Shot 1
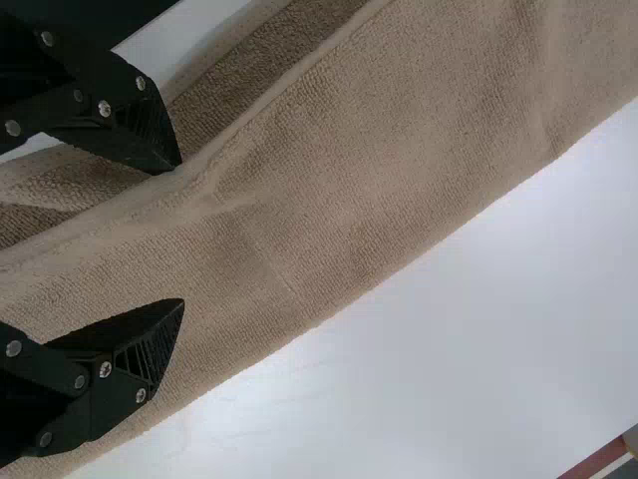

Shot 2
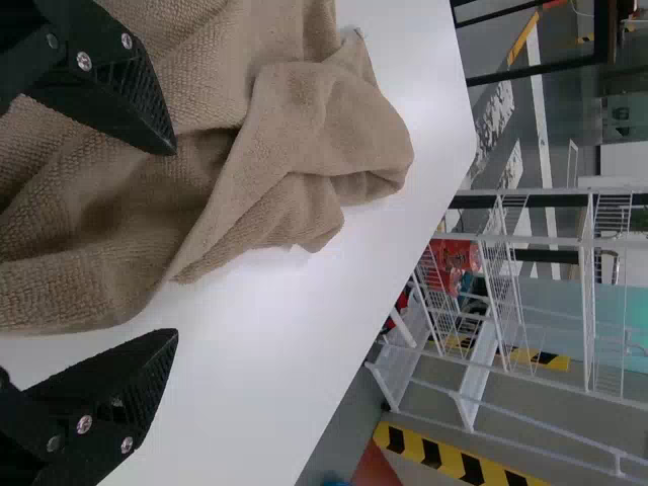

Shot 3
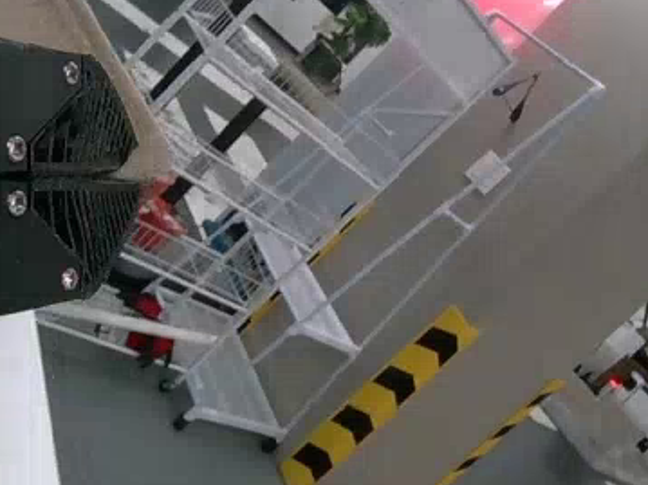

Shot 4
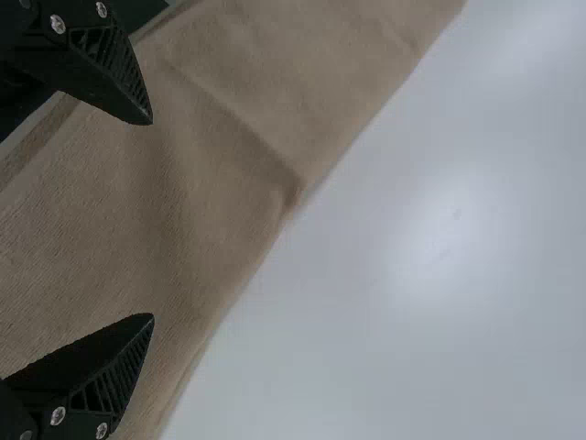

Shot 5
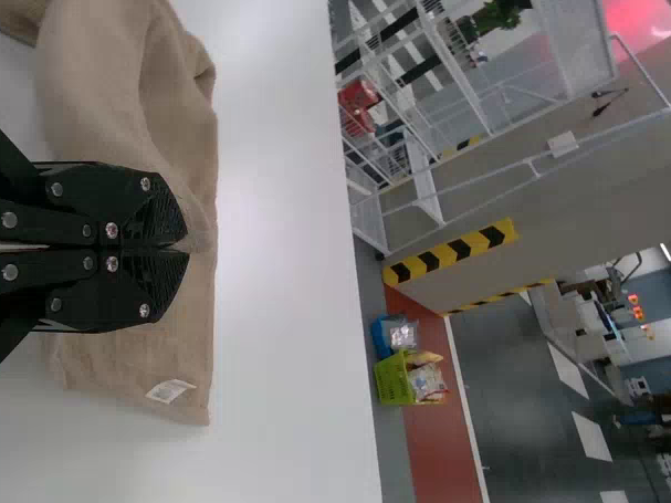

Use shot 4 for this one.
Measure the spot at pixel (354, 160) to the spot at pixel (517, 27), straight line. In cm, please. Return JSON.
{"value_cm": 31.6}
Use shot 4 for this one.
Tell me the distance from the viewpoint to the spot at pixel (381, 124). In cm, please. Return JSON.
{"value_cm": 33.1}
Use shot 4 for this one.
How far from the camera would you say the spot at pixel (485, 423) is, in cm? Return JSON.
{"value_cm": 32.5}
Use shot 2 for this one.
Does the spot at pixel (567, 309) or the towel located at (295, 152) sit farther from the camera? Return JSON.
{"value": "spot at pixel (567, 309)"}
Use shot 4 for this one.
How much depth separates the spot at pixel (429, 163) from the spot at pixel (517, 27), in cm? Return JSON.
{"value_cm": 9.2}
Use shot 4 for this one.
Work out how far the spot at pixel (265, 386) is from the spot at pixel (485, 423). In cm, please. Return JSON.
{"value_cm": 21.8}
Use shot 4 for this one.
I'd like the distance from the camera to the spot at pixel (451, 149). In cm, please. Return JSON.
{"value_cm": 36.3}
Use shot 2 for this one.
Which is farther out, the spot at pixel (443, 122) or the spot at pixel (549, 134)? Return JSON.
{"value": "spot at pixel (549, 134)"}
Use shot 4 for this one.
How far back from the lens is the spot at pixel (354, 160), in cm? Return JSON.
{"value_cm": 31.3}
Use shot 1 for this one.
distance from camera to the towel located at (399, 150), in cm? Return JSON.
{"value_cm": 23.3}
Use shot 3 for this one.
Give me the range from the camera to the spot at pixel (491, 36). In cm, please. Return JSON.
{"value_cm": 183.3}
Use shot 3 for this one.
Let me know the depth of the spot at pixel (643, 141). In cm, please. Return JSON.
{"value_cm": 200.9}
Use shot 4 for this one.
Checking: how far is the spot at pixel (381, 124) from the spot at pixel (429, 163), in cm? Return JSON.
{"value_cm": 6.3}
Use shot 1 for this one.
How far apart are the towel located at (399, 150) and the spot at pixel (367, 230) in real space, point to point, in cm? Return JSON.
{"value_cm": 5.3}
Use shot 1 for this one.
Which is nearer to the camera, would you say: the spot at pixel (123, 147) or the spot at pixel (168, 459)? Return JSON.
{"value": "spot at pixel (123, 147)"}
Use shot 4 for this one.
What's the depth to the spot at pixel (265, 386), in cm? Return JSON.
{"value_cm": 25.1}
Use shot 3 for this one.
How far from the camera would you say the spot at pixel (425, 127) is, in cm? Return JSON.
{"value_cm": 250.4}
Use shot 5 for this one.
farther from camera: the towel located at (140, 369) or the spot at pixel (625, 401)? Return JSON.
{"value": "spot at pixel (625, 401)"}
